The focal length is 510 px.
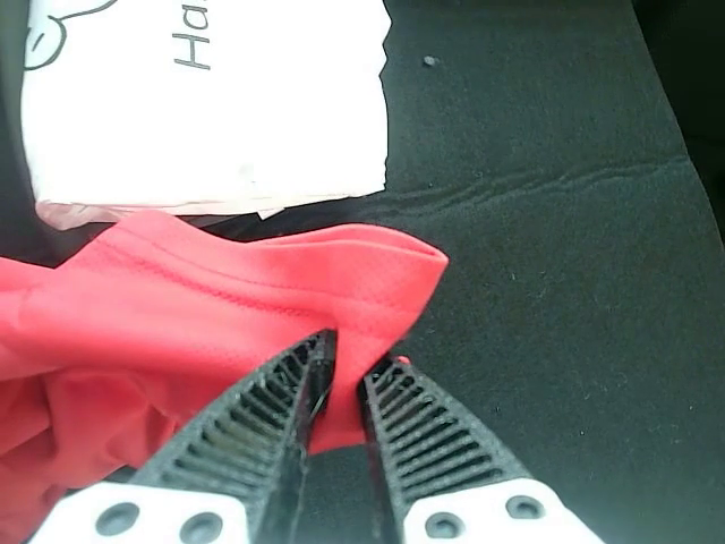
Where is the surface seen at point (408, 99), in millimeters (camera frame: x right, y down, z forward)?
(22, -114, 337)

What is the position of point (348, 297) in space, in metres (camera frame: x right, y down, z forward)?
(-0.007, 0.007, 0.132)

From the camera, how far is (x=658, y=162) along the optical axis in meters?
0.41

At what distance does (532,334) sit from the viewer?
1.080 ft

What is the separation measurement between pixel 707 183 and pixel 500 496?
0.48 metres

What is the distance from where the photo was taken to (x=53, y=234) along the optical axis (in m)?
0.23

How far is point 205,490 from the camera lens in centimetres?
8.2

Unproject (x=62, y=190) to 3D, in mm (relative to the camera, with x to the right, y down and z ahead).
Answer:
(-125, -33, 206)

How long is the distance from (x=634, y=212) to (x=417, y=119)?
18.2cm

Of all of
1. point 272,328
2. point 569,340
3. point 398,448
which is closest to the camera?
point 398,448

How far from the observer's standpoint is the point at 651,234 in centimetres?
38.5

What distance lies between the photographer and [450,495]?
0.08 m

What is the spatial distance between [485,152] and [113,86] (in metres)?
0.23

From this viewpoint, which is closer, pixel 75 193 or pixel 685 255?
pixel 75 193

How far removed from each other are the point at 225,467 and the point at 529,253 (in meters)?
0.29

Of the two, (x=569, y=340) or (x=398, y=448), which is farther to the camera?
(x=569, y=340)

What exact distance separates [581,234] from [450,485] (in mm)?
313

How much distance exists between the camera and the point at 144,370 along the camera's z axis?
14.8cm

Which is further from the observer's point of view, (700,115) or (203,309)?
(700,115)

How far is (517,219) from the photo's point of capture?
34.6cm

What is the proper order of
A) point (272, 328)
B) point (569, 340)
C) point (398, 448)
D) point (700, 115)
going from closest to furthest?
point (398, 448) < point (272, 328) < point (569, 340) < point (700, 115)

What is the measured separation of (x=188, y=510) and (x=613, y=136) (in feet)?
1.34

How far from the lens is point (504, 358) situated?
0.32 m
